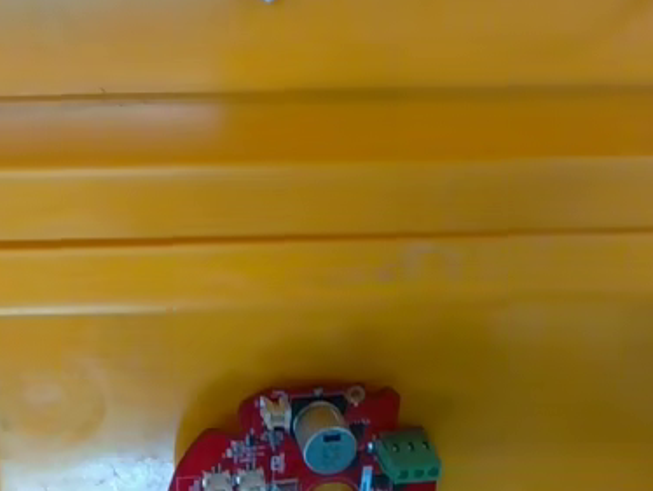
The true width of the grey cylinder at 322,435 is 1.5 centimetres.
